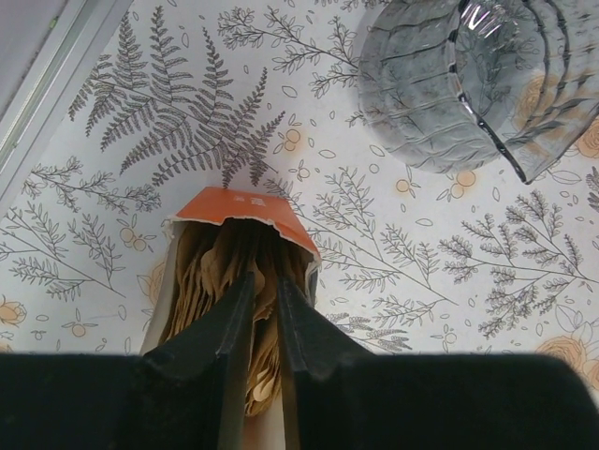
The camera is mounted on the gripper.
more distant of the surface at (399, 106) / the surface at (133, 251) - the surface at (133, 251)
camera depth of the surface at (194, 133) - 24.8 cm
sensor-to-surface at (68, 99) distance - 23.7 cm
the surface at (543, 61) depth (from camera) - 23.6 cm
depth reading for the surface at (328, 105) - 25.3 cm
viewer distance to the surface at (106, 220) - 25.2 cm
